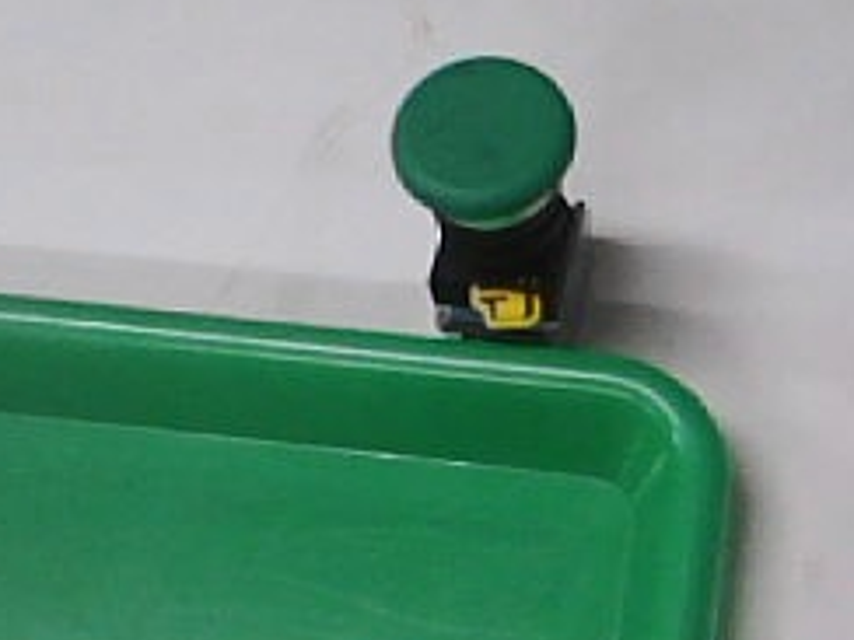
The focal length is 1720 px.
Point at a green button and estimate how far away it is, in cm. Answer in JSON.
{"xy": [481, 131], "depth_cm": 35.0}
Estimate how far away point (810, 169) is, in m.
0.43
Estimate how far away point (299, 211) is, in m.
0.43
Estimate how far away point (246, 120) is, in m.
0.45
